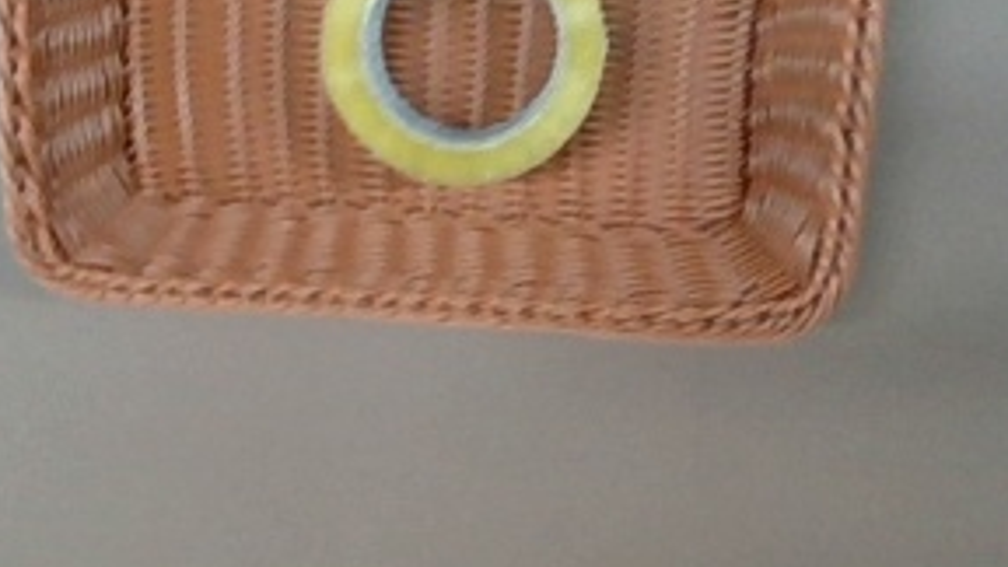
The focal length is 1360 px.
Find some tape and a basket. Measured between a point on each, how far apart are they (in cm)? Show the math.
Tape: pixel (463, 43), depth ~ 58.7 cm
Basket: pixel (439, 288), depth ~ 56.1 cm
Gap in the image plane ~ 10.6 cm
Depth gap = 58.7 - 56.1 = 2.6 cm
Total distance = sqrt(gap in the image plane**2 + depth gap**2) = sqrt(10.6**2 + 2.6**2) = 10.9 cm
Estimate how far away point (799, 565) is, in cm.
63.1
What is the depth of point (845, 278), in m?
0.54
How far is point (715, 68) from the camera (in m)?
0.58
